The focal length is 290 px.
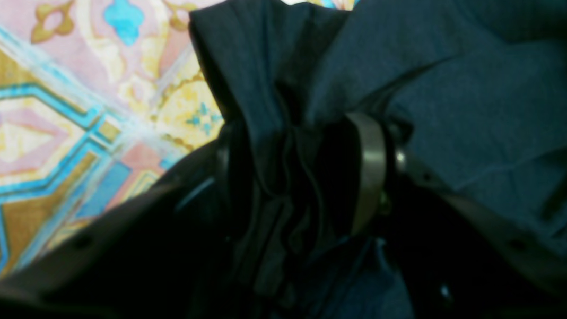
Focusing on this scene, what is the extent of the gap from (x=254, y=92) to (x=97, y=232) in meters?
0.067

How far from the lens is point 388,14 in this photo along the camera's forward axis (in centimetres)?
12.6

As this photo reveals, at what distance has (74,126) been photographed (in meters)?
0.112

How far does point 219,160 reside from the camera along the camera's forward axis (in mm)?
87

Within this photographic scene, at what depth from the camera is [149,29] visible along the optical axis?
0.394ft

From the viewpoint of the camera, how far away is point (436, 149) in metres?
0.123

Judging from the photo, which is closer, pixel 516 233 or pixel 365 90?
pixel 516 233

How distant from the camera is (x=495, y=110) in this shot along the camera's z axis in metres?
0.132

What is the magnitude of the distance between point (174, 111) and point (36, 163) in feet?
0.161

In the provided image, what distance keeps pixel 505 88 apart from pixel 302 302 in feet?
0.458

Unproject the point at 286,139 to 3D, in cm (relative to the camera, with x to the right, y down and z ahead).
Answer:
(0.1, -0.8, 11.0)

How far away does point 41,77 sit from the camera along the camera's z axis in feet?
0.362

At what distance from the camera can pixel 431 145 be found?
0.123 m

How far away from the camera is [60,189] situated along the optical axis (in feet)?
0.359

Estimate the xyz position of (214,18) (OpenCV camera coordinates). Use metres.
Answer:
(-0.027, -0.056, 0.116)

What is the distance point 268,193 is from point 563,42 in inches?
7.15

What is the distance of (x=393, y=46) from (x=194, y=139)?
9.6 centimetres

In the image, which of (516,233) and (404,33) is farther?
(404,33)

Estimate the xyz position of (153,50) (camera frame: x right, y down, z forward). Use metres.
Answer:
(-0.052, -0.044, 0.120)

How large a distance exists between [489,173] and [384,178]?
0.078 meters

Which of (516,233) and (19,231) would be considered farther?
(19,231)
